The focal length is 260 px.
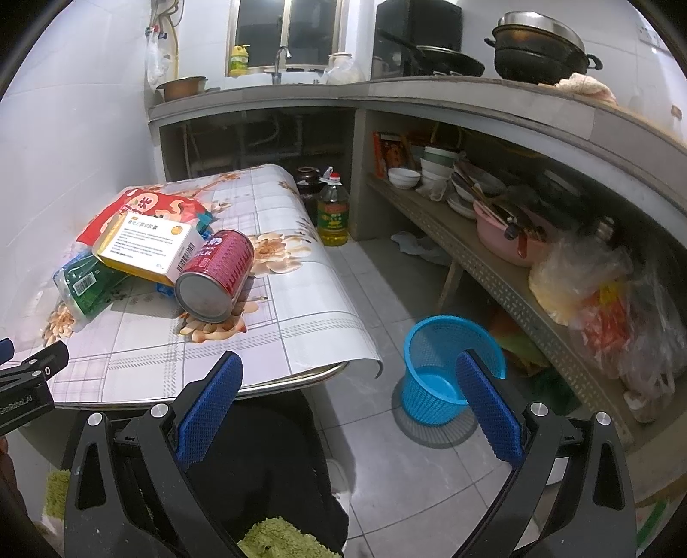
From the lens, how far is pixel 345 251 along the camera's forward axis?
1229 mm

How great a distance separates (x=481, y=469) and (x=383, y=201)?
44.79 inches

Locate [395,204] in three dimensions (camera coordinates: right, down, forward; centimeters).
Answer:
(16.1, -28.8, 94.4)

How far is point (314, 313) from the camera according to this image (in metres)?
0.262

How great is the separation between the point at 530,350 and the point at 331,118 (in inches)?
58.85

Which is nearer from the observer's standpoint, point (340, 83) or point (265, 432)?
point (265, 432)

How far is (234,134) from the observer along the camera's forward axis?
4.090ft

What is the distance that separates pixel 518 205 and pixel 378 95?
0.566 m

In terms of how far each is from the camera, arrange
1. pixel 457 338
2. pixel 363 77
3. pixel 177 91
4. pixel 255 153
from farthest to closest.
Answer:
pixel 255 153 > pixel 363 77 > pixel 177 91 > pixel 457 338

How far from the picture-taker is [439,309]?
82.1 cm

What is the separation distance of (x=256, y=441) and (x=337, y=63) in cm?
177.2

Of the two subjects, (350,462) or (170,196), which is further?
(350,462)

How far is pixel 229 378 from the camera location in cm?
9.5

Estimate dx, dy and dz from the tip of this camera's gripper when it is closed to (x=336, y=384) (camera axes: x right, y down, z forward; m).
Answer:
(-0.044, 0.247, 0.566)

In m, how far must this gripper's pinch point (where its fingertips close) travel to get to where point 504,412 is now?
0.079

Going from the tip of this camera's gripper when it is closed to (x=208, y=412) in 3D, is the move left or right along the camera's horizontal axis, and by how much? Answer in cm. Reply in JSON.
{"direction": "left", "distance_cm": 5.1}

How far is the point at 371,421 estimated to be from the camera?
0.610 metres

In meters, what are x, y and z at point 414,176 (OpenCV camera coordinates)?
(0.232, -0.394, 0.912)

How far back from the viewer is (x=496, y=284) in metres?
0.546

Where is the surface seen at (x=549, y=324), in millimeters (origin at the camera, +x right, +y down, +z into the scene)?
(393, 84, 415)

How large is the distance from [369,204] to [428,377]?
2.683ft

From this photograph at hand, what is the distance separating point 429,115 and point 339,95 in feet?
2.209

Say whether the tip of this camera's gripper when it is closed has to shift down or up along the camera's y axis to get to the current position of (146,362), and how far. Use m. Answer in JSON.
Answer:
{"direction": "down", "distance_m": 0.041}

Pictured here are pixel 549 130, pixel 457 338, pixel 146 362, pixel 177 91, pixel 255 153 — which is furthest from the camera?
pixel 255 153

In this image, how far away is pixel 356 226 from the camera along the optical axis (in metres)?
1.258

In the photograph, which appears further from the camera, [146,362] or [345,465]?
[345,465]

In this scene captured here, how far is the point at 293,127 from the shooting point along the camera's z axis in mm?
1287
